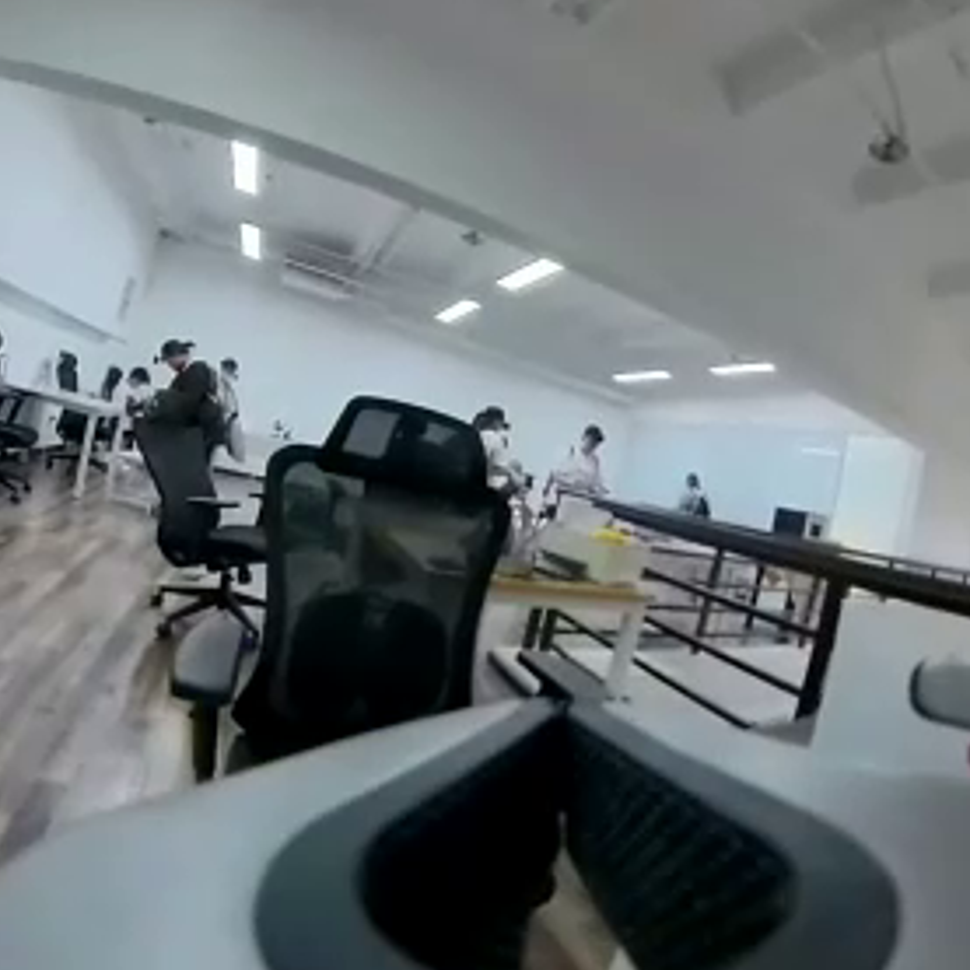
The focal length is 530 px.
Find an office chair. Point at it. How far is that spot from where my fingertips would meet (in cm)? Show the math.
Where the fingertips would meet: pixel (582, 679), depth ~ 11.0 cm
Office chair: pixel (362, 597), depth ~ 101.0 cm
Ahead = object depth - fingertip depth = 101.0 - 11.0 = 90.0 cm
Right of the fingertips ~ -38.1 cm
Down from the fingertips ~ 27.1 cm
Straight-line distance = sqrt(ahead**2 + right**2 + down**2) = sqrt(90.0**2 + (-38.1)**2 + 27.1**2) = 101.4 cm
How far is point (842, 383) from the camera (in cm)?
379.1
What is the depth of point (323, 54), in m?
1.892
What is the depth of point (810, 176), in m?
3.441
